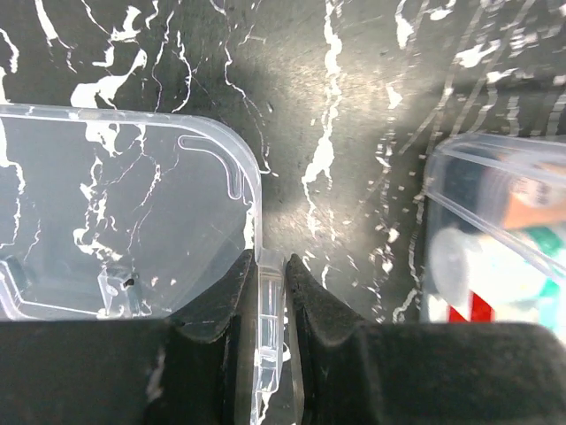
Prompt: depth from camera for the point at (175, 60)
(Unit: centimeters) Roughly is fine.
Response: Its depth is about 18 centimeters.

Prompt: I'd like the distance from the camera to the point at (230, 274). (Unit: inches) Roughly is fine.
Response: Around 4 inches.

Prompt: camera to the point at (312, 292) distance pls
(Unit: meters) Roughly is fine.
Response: It's 0.10 meters away.

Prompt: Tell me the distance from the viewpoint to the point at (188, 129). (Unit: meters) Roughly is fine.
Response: Roughly 0.19 meters from the viewpoint.

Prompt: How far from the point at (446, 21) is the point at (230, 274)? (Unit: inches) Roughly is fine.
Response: ~7 inches

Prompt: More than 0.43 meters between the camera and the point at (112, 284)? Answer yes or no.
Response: no

